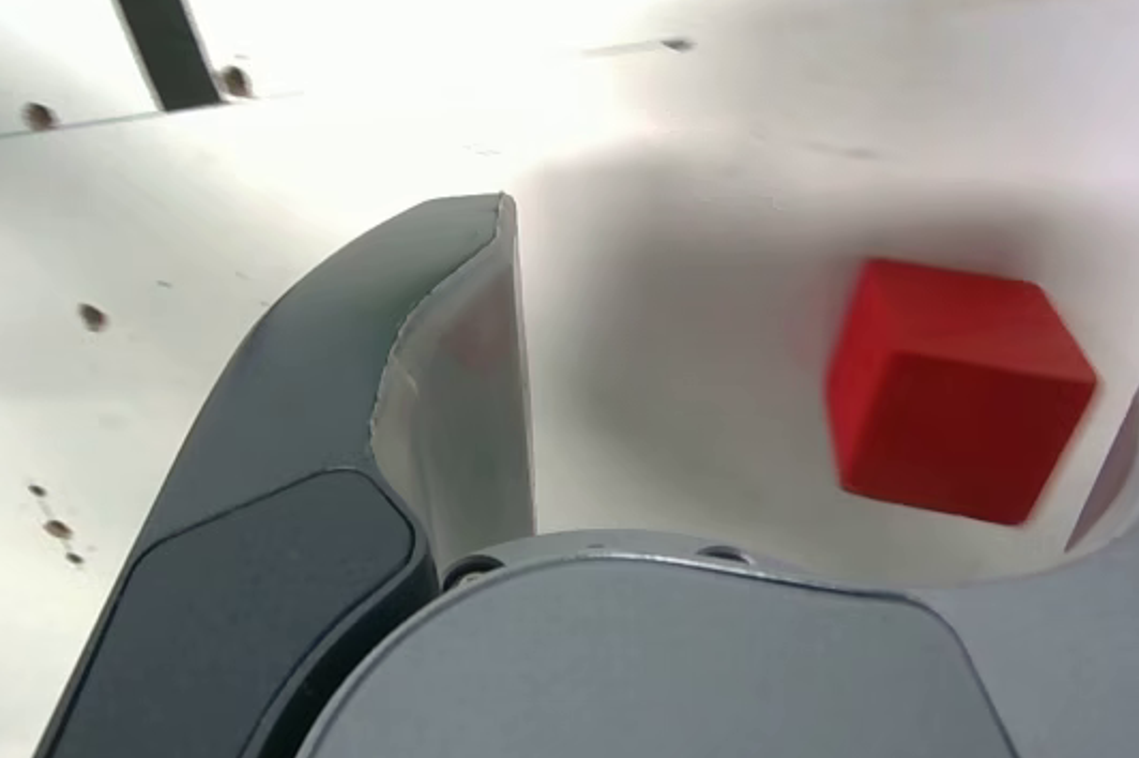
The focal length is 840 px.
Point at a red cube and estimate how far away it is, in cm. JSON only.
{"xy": [964, 382], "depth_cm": 16.6}
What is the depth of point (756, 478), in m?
0.240
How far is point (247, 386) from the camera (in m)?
0.085
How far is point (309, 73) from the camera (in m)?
0.208
